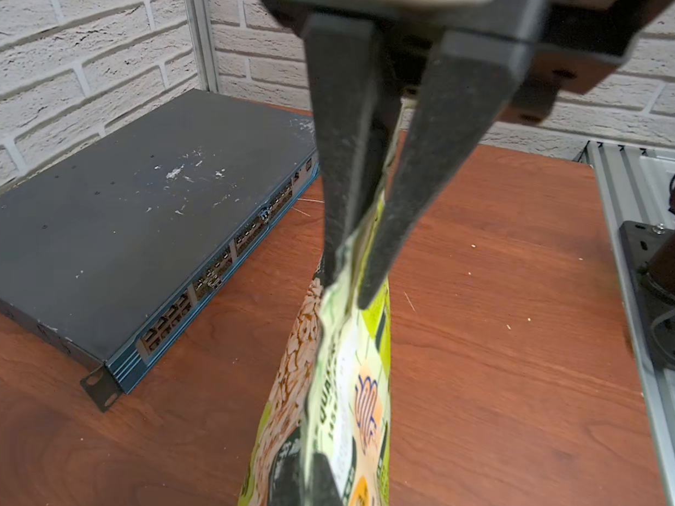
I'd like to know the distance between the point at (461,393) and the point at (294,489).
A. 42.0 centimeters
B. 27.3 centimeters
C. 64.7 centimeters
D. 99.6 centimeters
B
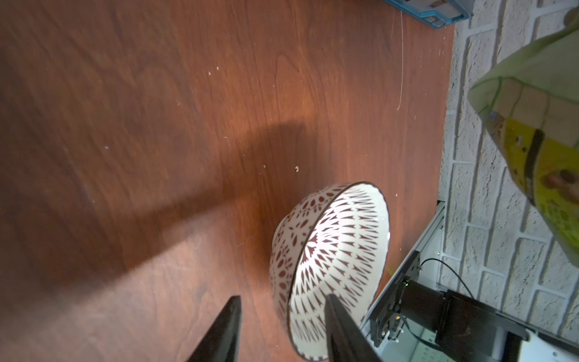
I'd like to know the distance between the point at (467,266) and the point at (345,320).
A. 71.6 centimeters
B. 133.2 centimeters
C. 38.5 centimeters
A
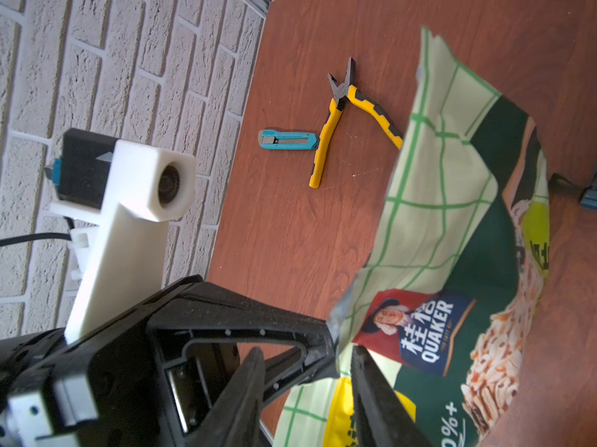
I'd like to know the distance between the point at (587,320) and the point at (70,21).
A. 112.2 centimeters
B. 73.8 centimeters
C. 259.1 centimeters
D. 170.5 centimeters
B
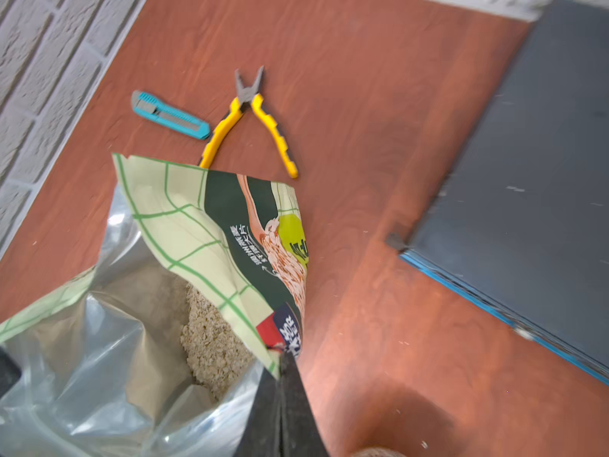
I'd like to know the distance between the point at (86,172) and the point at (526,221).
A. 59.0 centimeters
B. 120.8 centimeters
A
